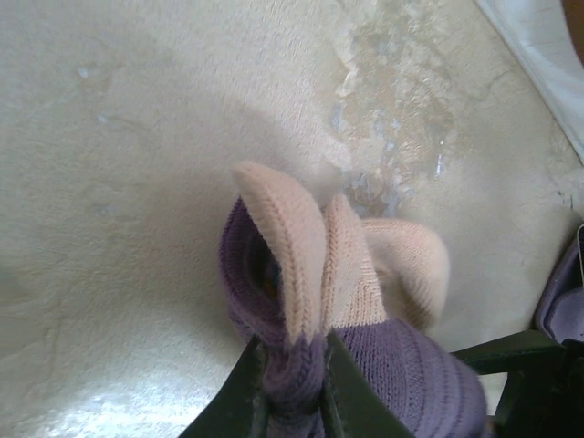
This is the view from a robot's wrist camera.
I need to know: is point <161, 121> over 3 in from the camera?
Yes.
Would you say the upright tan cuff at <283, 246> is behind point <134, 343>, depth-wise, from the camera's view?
No.
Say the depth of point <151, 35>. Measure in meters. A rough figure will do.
The camera is 0.10 m from point <151, 35>.
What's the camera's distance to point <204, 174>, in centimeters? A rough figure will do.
Point <204, 174> sits about 11 cm away.
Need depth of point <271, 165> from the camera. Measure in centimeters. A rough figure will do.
Approximately 13 cm.
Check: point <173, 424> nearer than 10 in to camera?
Yes.
